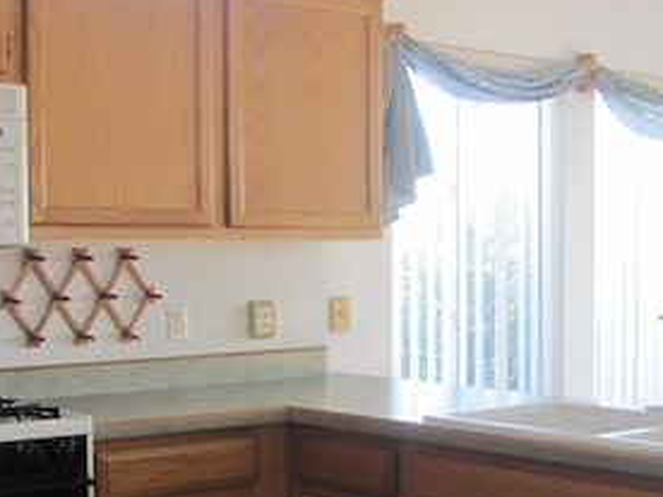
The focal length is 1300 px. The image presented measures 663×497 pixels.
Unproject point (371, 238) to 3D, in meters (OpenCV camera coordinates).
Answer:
(0.12, -0.03, 3.96)

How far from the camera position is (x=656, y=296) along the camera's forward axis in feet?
18.1

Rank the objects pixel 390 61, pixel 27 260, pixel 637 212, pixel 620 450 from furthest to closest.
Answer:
pixel 637 212, pixel 390 61, pixel 27 260, pixel 620 450

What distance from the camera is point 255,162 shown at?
3718 millimetres

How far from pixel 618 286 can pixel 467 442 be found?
2.66 meters

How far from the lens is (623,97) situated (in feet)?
17.0

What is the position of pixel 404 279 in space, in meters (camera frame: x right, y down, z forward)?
(0.26, 0.11, 4.63)

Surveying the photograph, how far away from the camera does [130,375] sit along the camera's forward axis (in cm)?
381

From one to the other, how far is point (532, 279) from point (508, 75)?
813 mm

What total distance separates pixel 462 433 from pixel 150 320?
1335mm

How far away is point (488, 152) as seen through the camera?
16.2ft

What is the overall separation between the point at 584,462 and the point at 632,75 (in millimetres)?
3039

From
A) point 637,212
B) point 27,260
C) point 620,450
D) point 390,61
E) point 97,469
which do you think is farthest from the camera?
point 637,212

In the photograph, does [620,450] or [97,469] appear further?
[97,469]

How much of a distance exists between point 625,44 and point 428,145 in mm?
1326

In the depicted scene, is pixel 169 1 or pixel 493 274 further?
pixel 493 274

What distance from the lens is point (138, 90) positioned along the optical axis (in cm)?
350

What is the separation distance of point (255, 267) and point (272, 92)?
629 millimetres

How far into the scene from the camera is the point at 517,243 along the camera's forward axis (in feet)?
16.5

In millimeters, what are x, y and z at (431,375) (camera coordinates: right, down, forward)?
(362, 462, 4686)

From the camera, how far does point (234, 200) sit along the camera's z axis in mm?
3668

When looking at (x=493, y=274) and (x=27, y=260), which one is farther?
(x=493, y=274)
